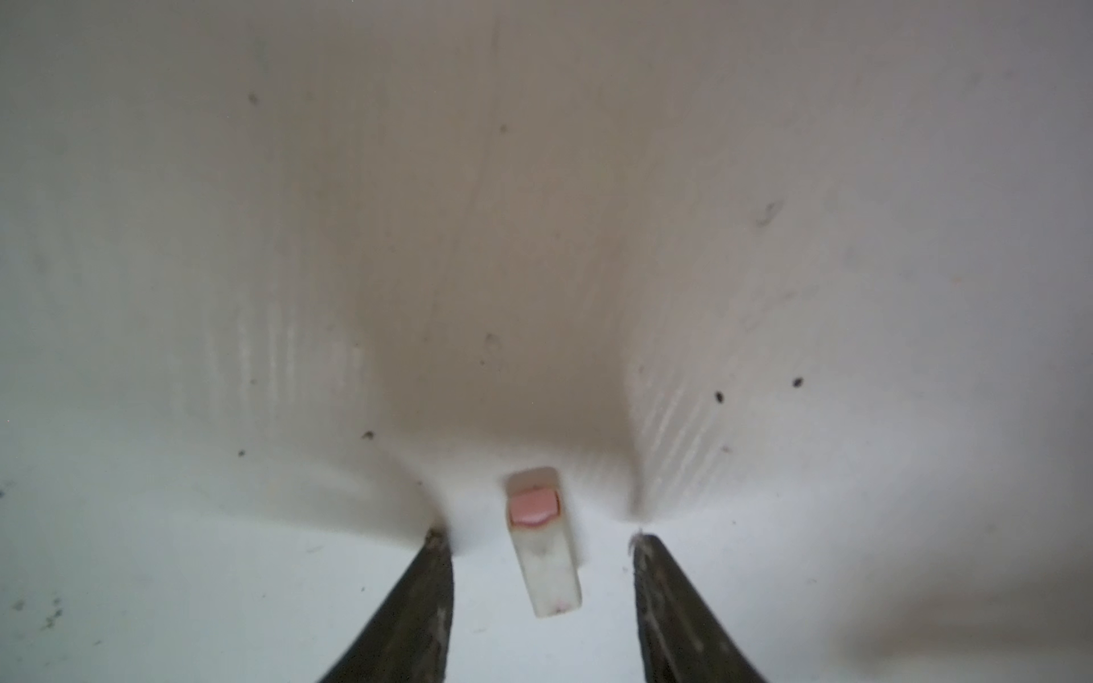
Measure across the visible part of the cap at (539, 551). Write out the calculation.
Physical size ≈ 1.4 cm
Edge pixels: (517, 557), (570, 545)
Apparent size = sqrt((570 - 517)^2 + (557 - 545)^2) = 54 px
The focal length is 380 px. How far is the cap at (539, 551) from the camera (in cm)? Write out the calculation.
Distance from the camera = focal length * physical size / apparent size = 380 * 1.4 / 54 = 9.9 cm
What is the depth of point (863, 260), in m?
0.072
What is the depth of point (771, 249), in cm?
6.9
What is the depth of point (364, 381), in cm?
7.2
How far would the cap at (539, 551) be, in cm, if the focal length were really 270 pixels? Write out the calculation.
Distance from the camera = focal length * physical size / apparent size = 270 * 1.4 / 54 = 7.0 cm
